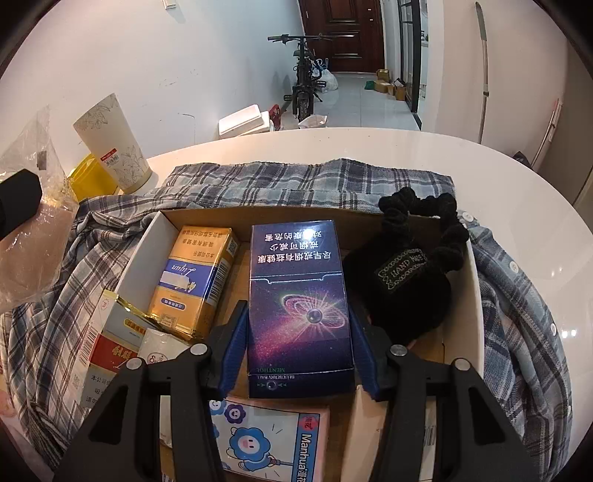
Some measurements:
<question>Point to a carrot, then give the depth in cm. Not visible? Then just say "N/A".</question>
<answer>N/A</answer>
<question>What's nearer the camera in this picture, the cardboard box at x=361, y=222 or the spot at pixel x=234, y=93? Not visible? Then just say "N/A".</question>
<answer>the cardboard box at x=361, y=222</answer>
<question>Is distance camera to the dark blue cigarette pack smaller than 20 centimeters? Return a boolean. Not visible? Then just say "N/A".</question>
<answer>true</answer>
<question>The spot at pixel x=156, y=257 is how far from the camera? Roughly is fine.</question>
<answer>18 centimeters</answer>
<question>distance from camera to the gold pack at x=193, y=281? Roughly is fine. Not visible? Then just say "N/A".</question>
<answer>15 centimeters</answer>
